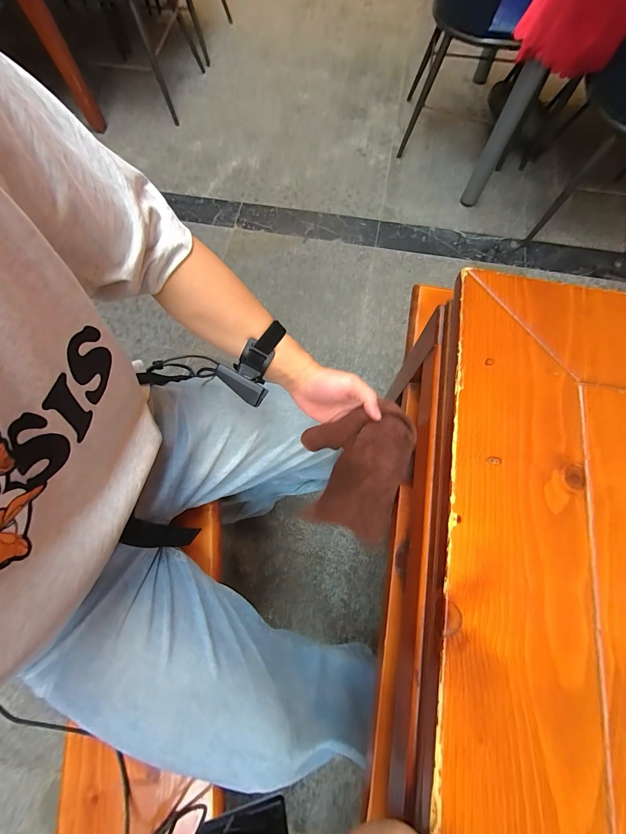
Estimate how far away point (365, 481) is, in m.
0.459
